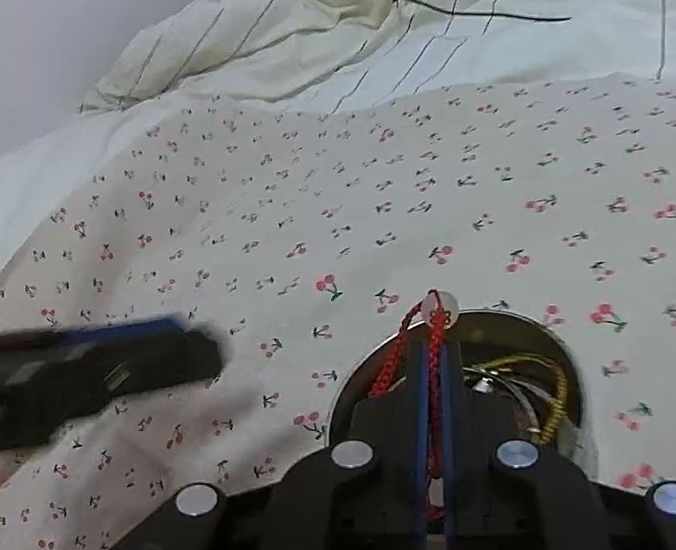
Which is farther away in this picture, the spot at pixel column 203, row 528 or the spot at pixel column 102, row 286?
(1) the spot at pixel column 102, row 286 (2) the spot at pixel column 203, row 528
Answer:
(1) the spot at pixel column 102, row 286
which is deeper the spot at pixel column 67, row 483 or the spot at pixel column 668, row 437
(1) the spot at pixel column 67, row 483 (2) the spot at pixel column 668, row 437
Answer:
(1) the spot at pixel column 67, row 483
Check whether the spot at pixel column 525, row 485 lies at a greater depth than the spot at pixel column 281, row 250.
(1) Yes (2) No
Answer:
(2) No
